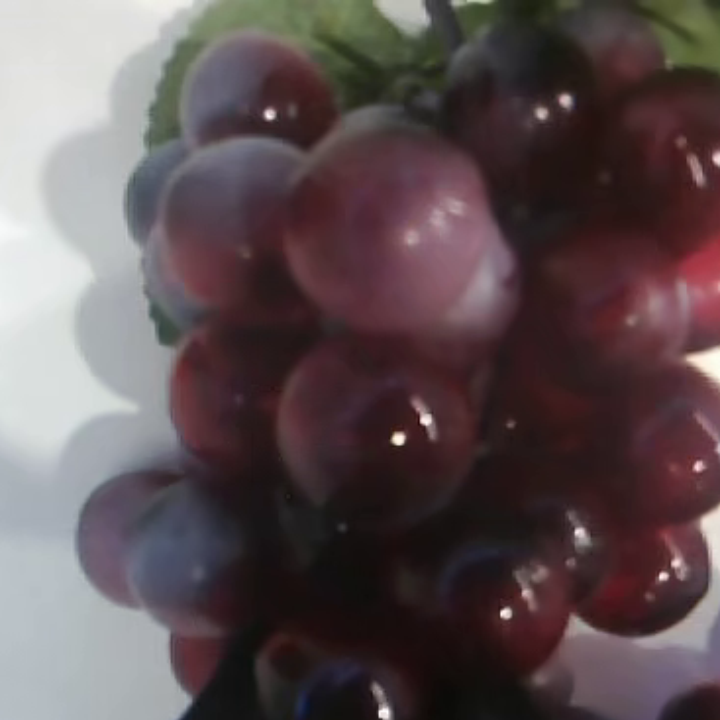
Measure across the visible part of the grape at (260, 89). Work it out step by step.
True size: about 1.7 cm
Endpoints: (183, 89), (330, 89)
Apparent size = 330 - 183 = 147 px
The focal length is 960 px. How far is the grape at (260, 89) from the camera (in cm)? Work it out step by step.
Depth = focal length * true size / apparent size = 960 * 1.7 / 147 = 11.1 cm
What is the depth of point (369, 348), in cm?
9.2
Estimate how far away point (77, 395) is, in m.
0.132
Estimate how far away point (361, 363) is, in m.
0.092
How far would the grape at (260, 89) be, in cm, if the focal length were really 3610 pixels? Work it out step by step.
Depth = focal length * true size / apparent size = 3610 * 1.7 / 147 = 41.7 cm
